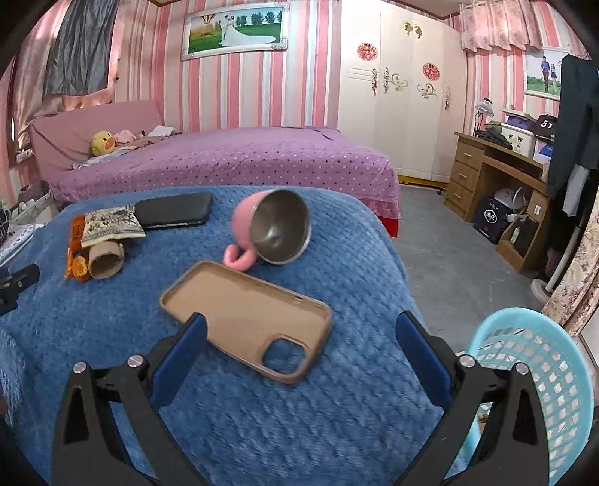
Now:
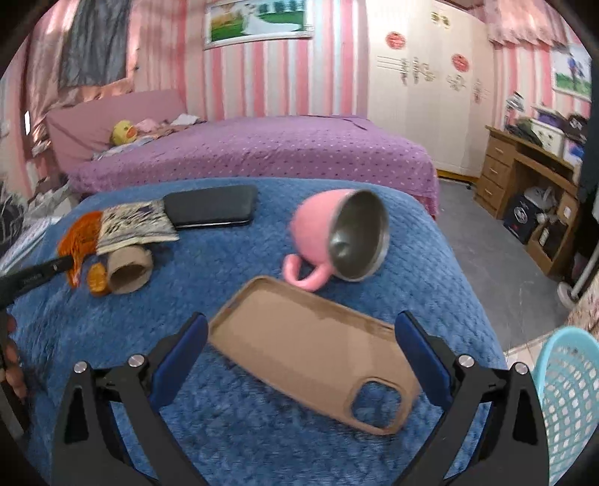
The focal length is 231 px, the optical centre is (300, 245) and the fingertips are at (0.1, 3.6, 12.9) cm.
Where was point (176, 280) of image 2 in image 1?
[142, 267]
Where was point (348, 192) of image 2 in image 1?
[271, 190]
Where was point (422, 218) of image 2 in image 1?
[356, 215]
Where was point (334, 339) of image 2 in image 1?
[254, 306]
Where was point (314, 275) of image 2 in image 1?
[243, 258]
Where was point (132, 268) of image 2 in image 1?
[108, 258]
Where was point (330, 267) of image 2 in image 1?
[254, 251]
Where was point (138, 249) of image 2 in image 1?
[113, 243]
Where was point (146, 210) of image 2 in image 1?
[120, 213]
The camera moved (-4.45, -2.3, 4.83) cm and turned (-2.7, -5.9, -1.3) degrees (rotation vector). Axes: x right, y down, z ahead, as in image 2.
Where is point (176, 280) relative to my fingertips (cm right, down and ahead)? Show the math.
Match in image 1: (142, 267)
Lens distortion: large, but it mostly cancels out here
With the camera's turn undone = (142, 267) rotated by (2.7, 5.9, 1.3) degrees = (175, 252)
Parallax in y = 252 - 280 = -28 px
Pixels from centre = 252 - 245 = 7 px
Depth = (focal length × move down - pixels from centre × move ahead) / parallax = (231 × (-2.3) - 7 × 4.83) / (-28) = (-531.3 - 33.81) / (-28) = -565.11 / (-28) = 20.2 cm
Right of the camera ≈ -12.1 cm
Down from the camera ≈ 3.5 cm
Offset = (right, down, depth) - fingertips = (-12.1, 3.5, 20.2) - (0.1, 3.6, 12.9) = (-12.2, -0.1, 7.3) cm
Between the fingers? no
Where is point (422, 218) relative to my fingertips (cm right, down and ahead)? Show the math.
Match in image 1: (356, 215)
Lens distortion: too large to triangulate
Depth ≈ 27.9 cm
Right of the camera ≈ 16.6 cm
Down from the camera ≈ -3.6 cm
Offset = (right, down, depth) - fingertips = (16.6, -3.6, 27.9) - (0.1, 3.6, 12.9) = (16.5, -7.2, 15.0) cm
Between the fingers? no
